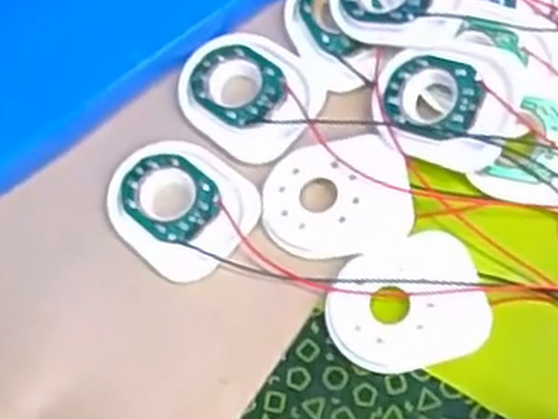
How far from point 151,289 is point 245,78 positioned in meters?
0.097

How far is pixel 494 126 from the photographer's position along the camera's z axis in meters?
0.356

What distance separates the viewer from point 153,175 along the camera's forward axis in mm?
383

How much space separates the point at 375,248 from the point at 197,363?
0.079m

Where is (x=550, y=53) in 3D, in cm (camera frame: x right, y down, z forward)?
(10.7, -6.2, 37.5)

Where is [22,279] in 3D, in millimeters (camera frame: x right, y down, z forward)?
(-98, 27, 371)

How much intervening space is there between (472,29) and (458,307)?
112 millimetres

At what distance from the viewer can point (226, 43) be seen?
15.93 inches

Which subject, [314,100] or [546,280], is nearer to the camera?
[546,280]

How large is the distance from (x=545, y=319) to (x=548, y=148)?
6.4 cm

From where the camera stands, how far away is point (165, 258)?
1.207ft

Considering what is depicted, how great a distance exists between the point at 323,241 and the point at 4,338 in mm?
125

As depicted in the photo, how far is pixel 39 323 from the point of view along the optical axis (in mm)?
365

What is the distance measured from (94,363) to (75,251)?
0.147ft

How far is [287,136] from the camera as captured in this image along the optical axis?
1.257ft

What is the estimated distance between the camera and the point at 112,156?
39.0 cm

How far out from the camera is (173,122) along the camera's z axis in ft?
1.303

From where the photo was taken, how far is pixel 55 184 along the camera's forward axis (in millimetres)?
386

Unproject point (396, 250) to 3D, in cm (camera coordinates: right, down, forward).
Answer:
(4.4, 1.5, 35.3)
